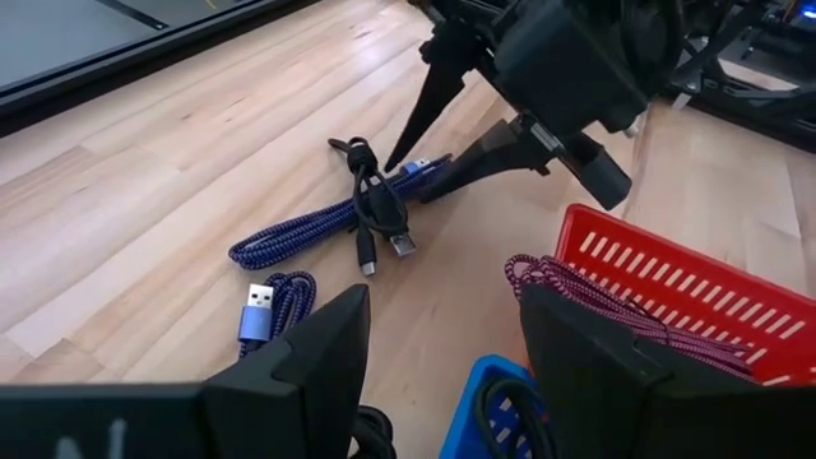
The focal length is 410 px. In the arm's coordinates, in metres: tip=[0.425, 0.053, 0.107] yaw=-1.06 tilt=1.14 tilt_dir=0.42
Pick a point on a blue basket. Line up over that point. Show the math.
Blue basket: at (494, 367)
Going straight down, the gripper lands at: (389, 446)
Gap right in the image ≈ 0.031 m
Gap up in the image ≈ 0.011 m
Image right, in the arm's axes = (cos(yaw), sin(yaw)) = (cos(-1.06), sin(-1.06)) = (0.489, -0.872)
Image up, in the arm's axes = (-sin(yaw), cos(yaw)) = (0.872, 0.489)
Move = gap right × image right + gap up × image up = 0.031 × (0.489, -0.872) + 0.011 × (0.872, 0.489) = (0.025, -0.022) m
Goal = tip + move = (0.425, 0.053) + (0.025, -0.022) = (0.450, 0.031) m
Length of the move = √(0.025² + (-0.022)²) = 0.033 m
Lined up to begin with (within 0.02 m)? 0.033 ≥ 0.02, so no
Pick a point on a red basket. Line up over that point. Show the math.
Red basket: at (706, 298)
Going straight down, the gripper lands at: (389, 446)
Gap right in the image ≈ 0.163 m
Gap up in the image ≈ 0.068 m
Image right, in the arm's axes = (cos(yaw), sin(yaw)) = (cos(-1.06), sin(-1.06)) = (0.489, -0.872)
Image up, in the arm's axes = (-sin(yaw), cos(yaw)) = (0.872, 0.489)
Move = gap right × image right + gap up × image up = 0.163 × (0.489, -0.872) + 0.068 × (0.872, 0.489) = (0.139, -0.109) m
Goal = tip + move = (0.425, 0.053) + (0.139, -0.109) = (0.564, -0.056) m
Length of the move = √(0.139² + (-0.109)²) = 0.177 m
Lined up to begin with (within 0.02 m)? 0.177 ≥ 0.02, so no
